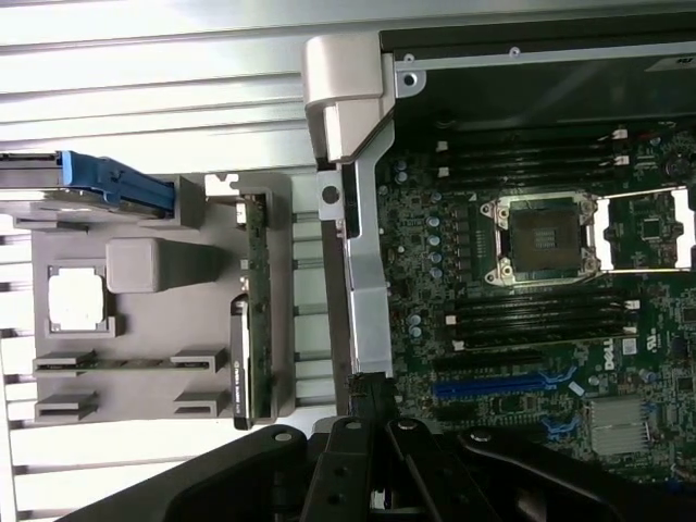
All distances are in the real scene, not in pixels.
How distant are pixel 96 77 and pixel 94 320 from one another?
20.6cm

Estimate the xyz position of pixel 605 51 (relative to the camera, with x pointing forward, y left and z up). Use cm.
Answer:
(19.9, -12.2, 10.1)

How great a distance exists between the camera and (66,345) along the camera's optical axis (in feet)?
1.172

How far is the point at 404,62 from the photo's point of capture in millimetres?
198

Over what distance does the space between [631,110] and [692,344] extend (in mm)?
201

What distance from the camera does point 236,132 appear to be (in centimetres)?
36.5

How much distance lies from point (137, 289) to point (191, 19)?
265 millimetres

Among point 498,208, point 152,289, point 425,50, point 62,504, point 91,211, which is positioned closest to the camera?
point 425,50

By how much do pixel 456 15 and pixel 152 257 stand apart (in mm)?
320

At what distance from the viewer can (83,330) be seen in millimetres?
347

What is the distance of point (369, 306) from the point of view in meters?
0.199

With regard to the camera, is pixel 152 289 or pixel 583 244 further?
pixel 583 244

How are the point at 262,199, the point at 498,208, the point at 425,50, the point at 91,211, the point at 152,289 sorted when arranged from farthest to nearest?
the point at 498,208
the point at 262,199
the point at 91,211
the point at 152,289
the point at 425,50

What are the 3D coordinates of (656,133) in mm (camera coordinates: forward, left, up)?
(348, -254, 109)

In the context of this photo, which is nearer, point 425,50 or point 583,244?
point 425,50

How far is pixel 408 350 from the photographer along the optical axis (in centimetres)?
35.1

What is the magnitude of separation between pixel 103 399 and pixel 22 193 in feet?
0.707

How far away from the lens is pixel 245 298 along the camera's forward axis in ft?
0.960

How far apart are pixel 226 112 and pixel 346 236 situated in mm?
216

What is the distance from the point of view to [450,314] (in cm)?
33.6

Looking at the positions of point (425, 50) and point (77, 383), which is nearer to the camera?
point (425, 50)

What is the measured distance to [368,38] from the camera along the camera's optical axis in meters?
0.195

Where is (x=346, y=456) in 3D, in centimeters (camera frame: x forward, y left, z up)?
(9.2, 0.0, -4.1)
